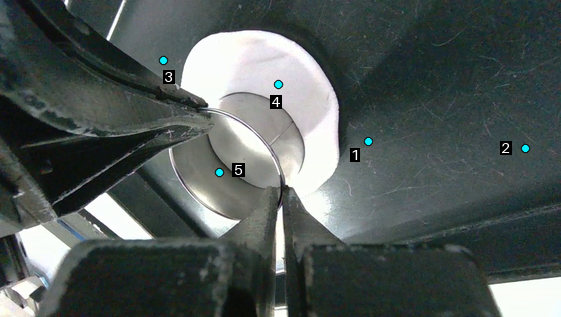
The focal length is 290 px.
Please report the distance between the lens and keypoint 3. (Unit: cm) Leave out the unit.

17.1

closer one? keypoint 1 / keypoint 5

keypoint 1

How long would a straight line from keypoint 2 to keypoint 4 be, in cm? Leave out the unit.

11.2

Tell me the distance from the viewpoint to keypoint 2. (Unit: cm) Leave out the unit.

11.8

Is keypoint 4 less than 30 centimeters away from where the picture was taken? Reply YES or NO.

YES.

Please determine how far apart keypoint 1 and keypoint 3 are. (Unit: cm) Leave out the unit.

12.9

